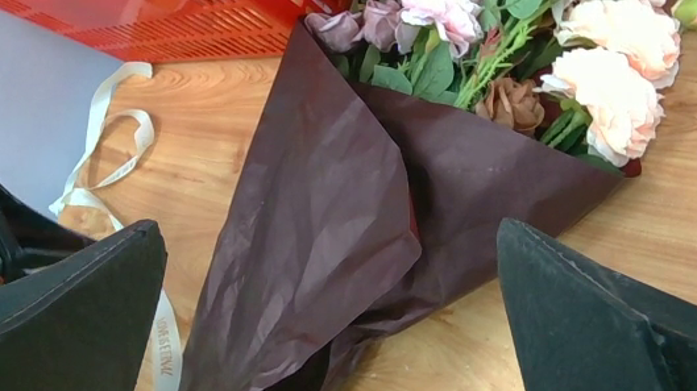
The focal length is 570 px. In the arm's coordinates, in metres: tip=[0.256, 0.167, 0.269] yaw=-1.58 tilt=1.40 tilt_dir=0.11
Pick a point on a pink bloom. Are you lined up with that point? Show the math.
Pink bloom: pixel (440, 1)
Where the gripper would land if it went straight down: (577, 358)
Offset right in the picture ≈ -0.031 m
Offset up in the picture ≈ 0.243 m
Picture right, in the arm's axes = (cos(yaw), sin(yaw)) = (cos(-1.58), sin(-1.58)) = (-0.009, -1.000)
Picture up, in the arm's axes = (-sin(yaw), cos(yaw)) = (1.000, -0.009)
Move = offset right × picture right + offset up × picture up = -0.031 × (-0.009, -1.000) + 0.243 × (1.000, -0.009) = (0.243, 0.029) m
Goal = tip + move = (0.256, 0.167) + (0.243, 0.029) = (0.499, 0.196) m
Length of the move = √(0.243² + 0.029²) = 0.245 m
Lined up (within 0.02 m)? 0.245 ≥ 0.02, so no
